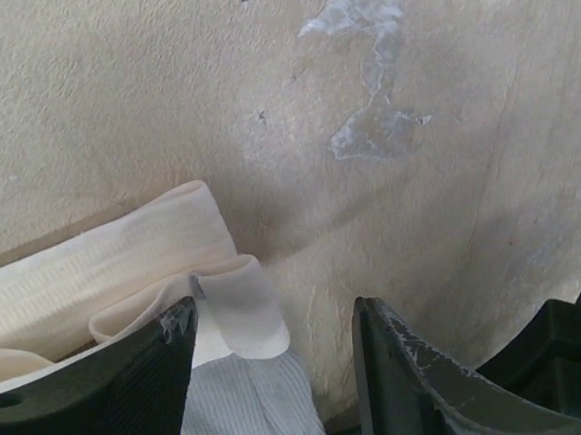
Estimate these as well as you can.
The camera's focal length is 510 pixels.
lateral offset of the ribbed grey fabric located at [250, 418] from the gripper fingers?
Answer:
left: 0.6 inches
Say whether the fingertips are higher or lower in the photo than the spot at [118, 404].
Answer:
higher
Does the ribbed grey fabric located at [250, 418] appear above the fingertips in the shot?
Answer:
no
